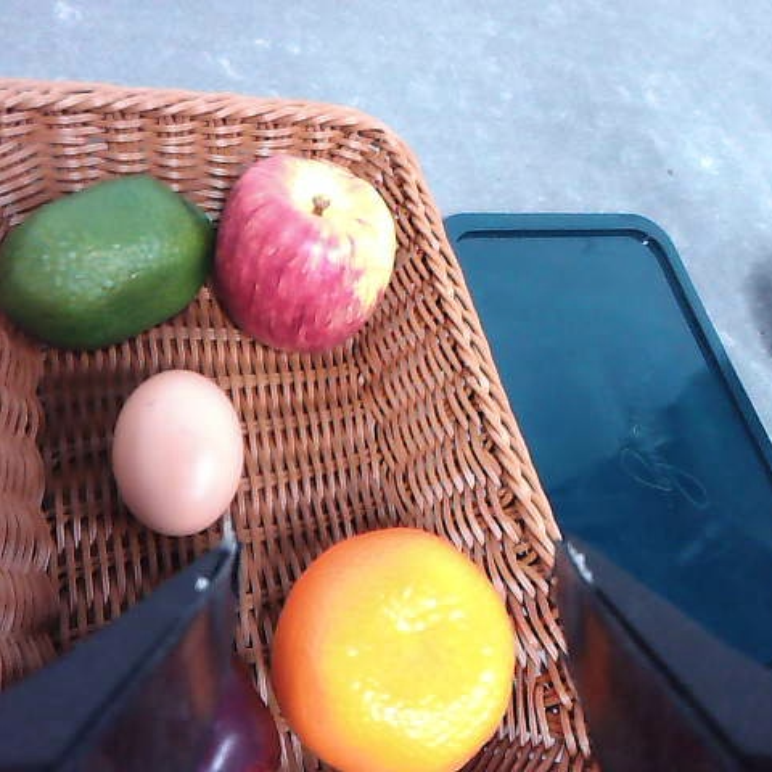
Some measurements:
Q: the egg broader than 7 centimeters
Yes or no?
A: No
Q: Am I right that the apple is wider than 3 centimeters? Yes or no?
A: Yes
Q: Determine the distance from the apple near (304, 261) to the egg near (179, 451). Tell me briefly.
A: I get 8.1 centimeters.
